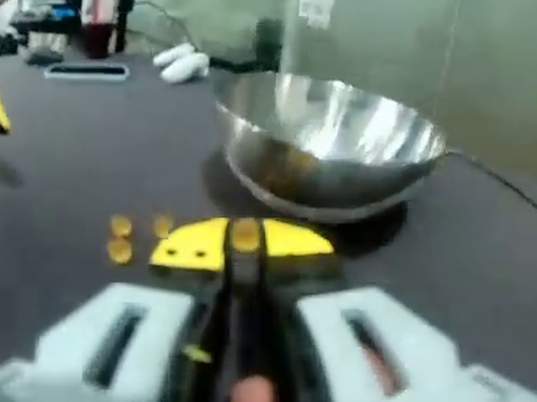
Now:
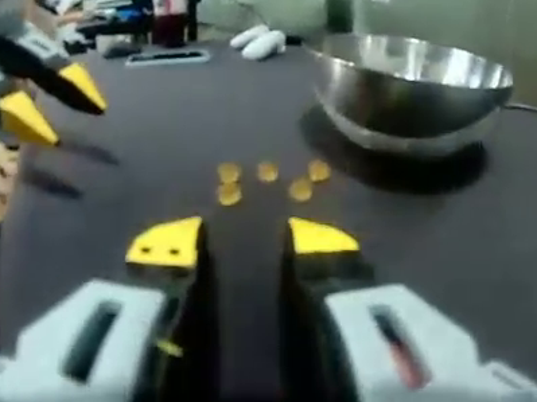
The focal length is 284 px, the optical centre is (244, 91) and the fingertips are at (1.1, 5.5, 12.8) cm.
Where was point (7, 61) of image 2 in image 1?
out of view
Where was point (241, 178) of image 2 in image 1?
[132, 235]
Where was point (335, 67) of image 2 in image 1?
[238, 128]
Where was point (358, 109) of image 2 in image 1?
[259, 173]
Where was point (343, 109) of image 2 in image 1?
[245, 169]
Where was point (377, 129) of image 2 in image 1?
[280, 196]
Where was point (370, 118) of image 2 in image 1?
[272, 184]
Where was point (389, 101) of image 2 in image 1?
[290, 173]
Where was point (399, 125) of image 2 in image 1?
[302, 196]
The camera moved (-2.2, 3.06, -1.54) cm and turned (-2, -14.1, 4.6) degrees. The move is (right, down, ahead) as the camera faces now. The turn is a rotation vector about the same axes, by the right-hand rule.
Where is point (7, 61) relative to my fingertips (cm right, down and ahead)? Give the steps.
In image 1: out of view, so can't triangulate
Estimated depth: about 18.6 cm
Right of the camera: about -21.3 cm
Down from the camera: about -2.7 cm
Offset = (right, down, depth) - fingertips = (-21.3, -2.7, 18.6) - (1.1, 5.5, 12.8) = (-22.4, -8.2, 5.8) cm
Would closing now pinch that exact spot? no
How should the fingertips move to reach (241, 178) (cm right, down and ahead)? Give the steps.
In image 1: (132, 235)
Lens distortion: too large to triangulate
Estimated depth: about 20.2 cm
Right of the camera: about -0.2 cm
Down from the camera: about 6.5 cm
Offset = (right, down, depth) - fingertips = (-0.2, 6.5, 20.2) - (1.1, 5.5, 12.8) = (-1.3, 1.0, 7.4) cm
Would closing now pinch that exact spot? no
